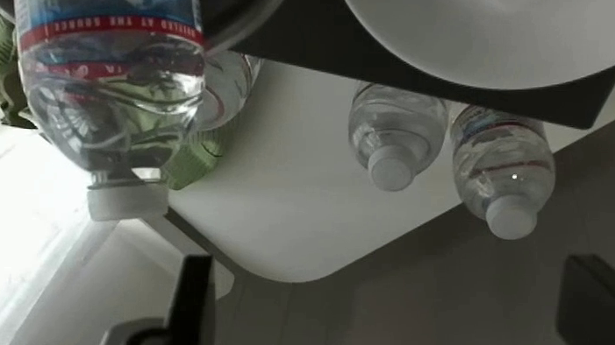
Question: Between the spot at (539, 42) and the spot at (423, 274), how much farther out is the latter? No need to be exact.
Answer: 818 mm

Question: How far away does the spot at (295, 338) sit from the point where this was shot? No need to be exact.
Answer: 951 mm

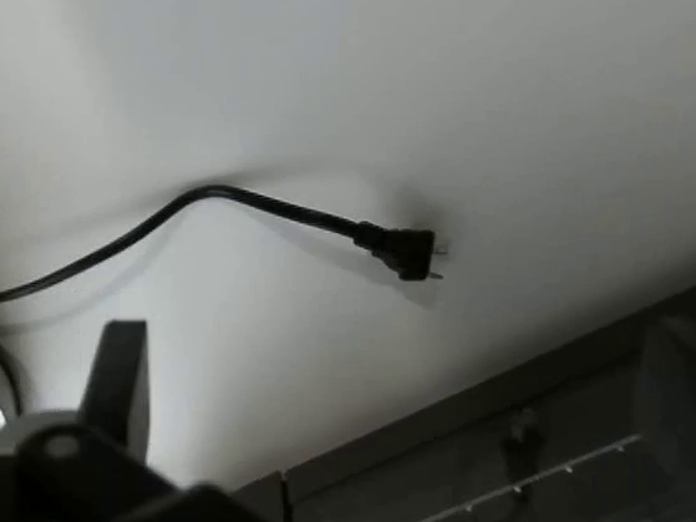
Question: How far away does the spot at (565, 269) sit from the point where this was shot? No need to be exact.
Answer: 455 mm

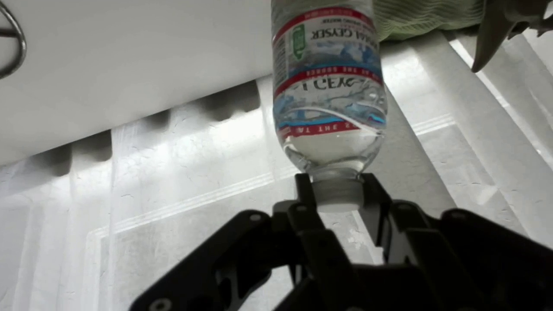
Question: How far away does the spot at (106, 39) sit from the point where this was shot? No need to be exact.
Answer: 295 mm

